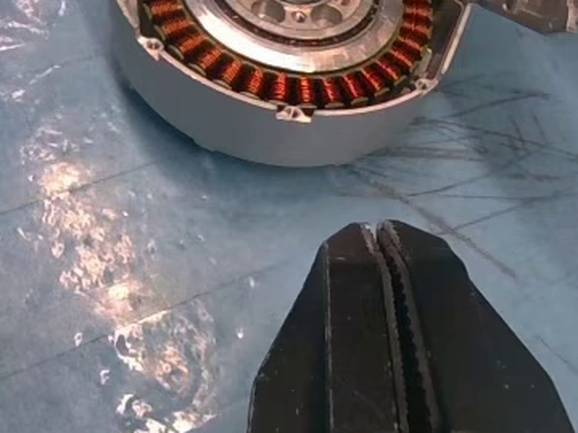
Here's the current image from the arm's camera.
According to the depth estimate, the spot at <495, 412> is 63 mm from the camera.
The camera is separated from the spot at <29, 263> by 152 mm.
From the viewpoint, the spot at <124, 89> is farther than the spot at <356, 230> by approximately 82 mm.
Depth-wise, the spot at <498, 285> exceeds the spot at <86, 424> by 33 mm.
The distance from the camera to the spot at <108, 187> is 164 mm.
